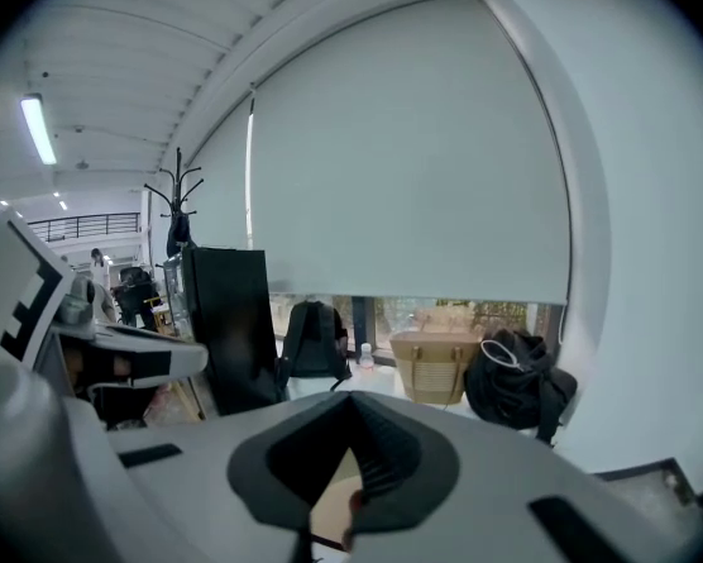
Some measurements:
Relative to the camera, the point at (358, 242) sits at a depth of 33.2 inches.
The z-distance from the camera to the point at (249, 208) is 47.4 inches.
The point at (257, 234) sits 46.6 inches from the camera.
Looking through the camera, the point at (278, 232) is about 42.6 inches away.
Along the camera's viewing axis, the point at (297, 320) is 37.2 inches out.
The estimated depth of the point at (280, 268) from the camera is 43.6 inches.
